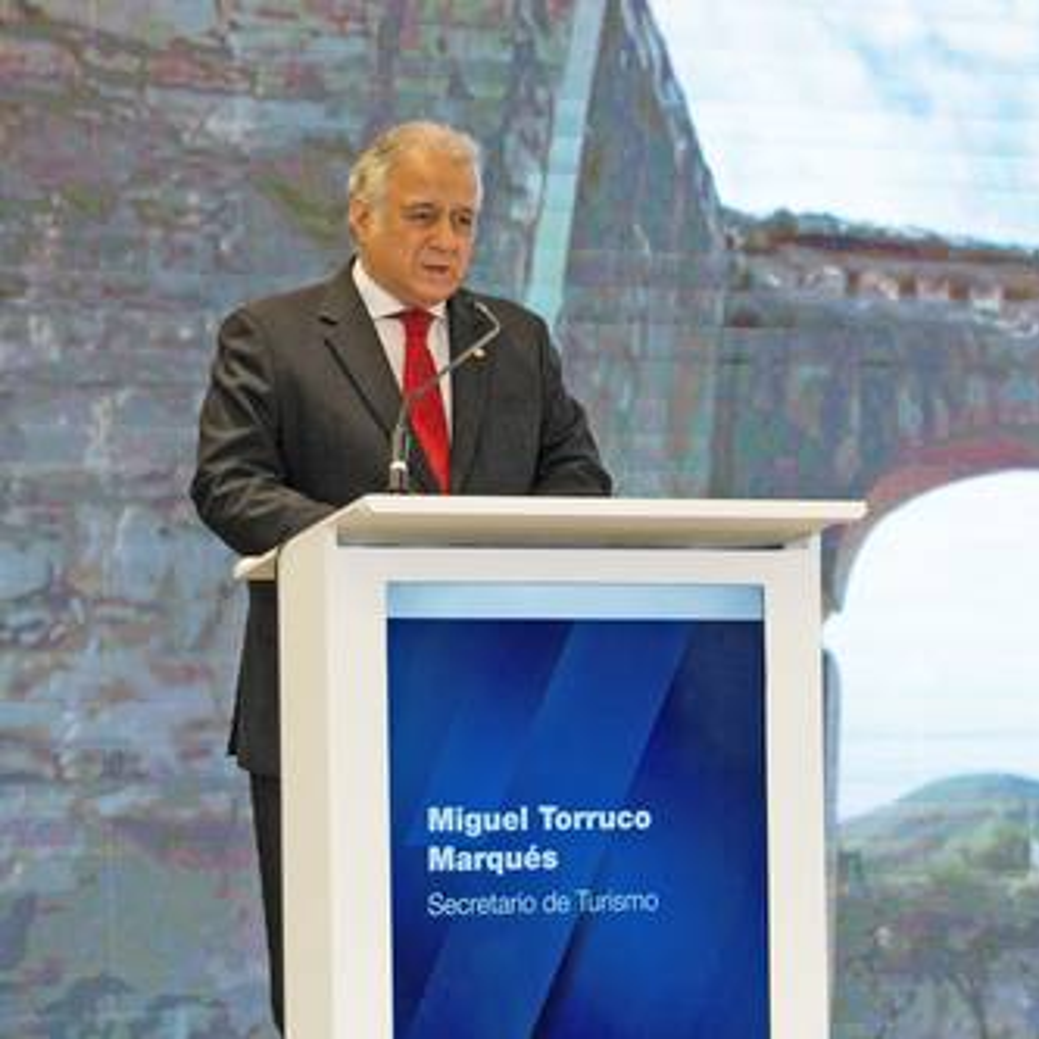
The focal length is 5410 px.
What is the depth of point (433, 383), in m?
5.088
